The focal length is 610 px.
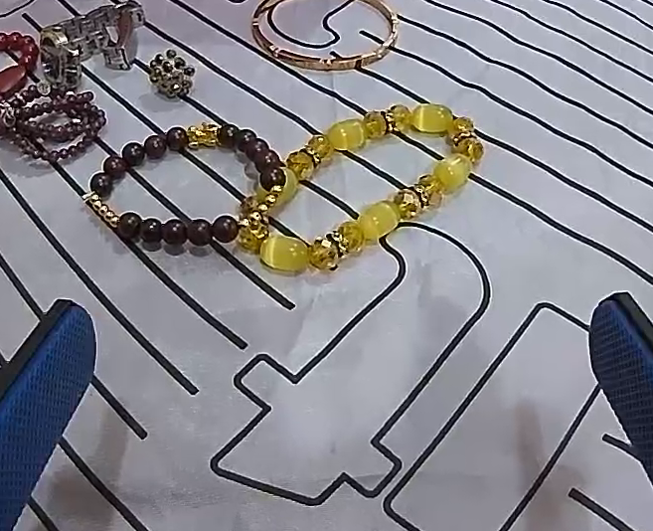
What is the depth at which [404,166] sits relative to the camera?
205 mm

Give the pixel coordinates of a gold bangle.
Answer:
(326, 39)

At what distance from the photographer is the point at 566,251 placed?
0.18m

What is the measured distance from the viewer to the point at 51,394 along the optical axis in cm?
10.0

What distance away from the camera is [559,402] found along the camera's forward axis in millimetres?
157

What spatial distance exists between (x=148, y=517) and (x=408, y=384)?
0.249ft

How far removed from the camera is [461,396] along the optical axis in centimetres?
16.0

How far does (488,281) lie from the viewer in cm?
17.9

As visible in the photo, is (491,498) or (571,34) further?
(571,34)

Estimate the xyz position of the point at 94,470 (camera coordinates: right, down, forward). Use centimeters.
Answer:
(-5.9, 5.6, 14.8)

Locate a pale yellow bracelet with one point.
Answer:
(369, 203)

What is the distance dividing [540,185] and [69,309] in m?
0.15

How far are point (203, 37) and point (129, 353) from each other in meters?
0.14

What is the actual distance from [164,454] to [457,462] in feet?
0.24

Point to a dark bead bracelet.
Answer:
(186, 203)

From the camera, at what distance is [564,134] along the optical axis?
0.686 ft

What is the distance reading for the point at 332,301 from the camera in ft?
0.58

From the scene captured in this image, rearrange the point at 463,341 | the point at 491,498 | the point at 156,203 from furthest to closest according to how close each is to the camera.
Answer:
the point at 156,203 → the point at 463,341 → the point at 491,498

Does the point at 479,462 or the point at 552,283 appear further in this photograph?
the point at 552,283

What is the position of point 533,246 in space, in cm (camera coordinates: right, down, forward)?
(6.4, -0.5, 18.5)
